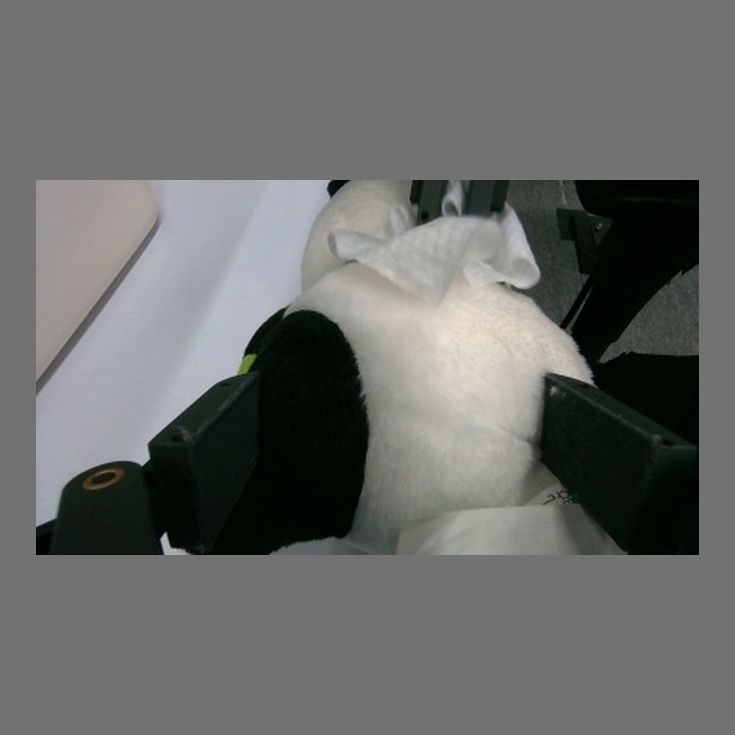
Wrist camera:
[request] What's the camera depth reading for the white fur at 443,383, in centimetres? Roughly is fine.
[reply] 9
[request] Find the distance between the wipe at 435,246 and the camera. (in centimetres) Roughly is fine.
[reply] 9
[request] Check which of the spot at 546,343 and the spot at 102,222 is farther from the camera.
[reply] spot at 102,222
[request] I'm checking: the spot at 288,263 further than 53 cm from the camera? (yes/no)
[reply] No.
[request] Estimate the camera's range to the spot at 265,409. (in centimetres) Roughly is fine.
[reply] 10
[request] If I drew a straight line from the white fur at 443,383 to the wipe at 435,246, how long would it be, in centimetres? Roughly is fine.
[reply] 4
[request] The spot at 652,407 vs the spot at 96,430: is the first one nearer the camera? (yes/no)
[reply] No.
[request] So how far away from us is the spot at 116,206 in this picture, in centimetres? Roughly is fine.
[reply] 26
